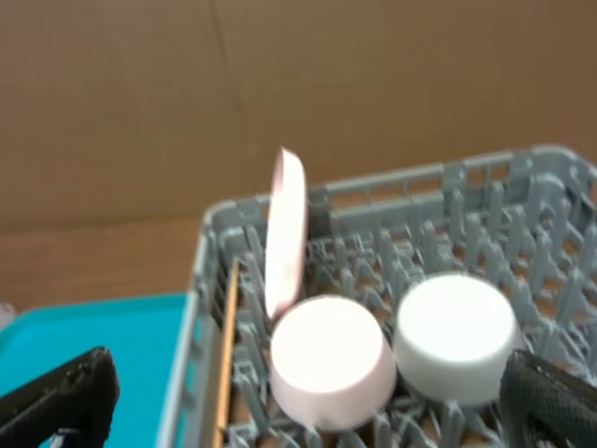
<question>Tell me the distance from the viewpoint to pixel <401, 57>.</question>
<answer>55.3 centimetres.</answer>
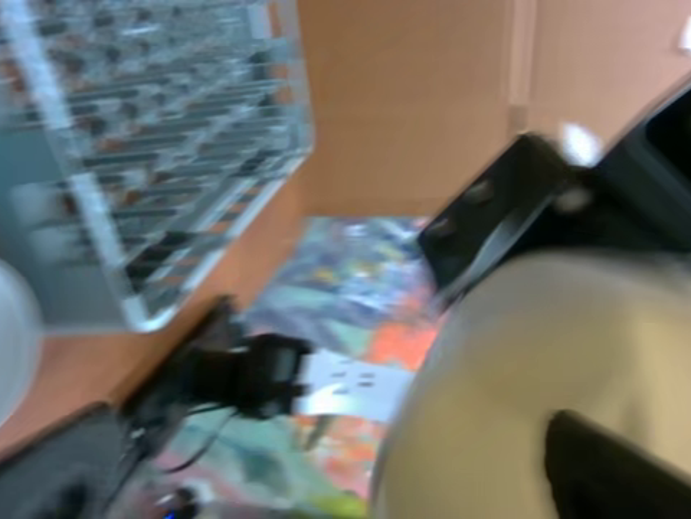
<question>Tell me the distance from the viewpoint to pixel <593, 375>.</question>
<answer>10.5 centimetres.</answer>
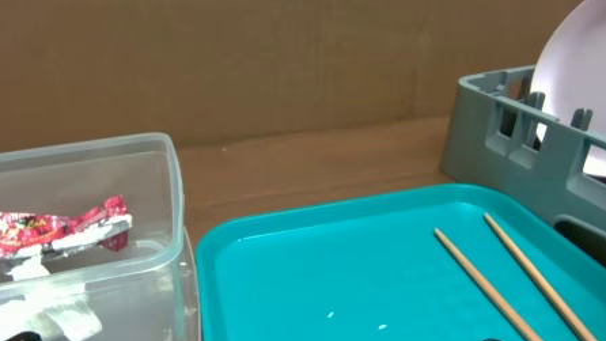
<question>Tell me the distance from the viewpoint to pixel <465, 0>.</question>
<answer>61.5 centimetres.</answer>
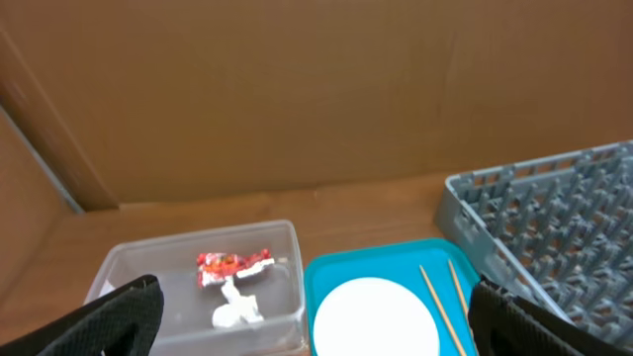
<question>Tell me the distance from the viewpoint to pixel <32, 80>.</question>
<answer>59.3 centimetres.</answer>
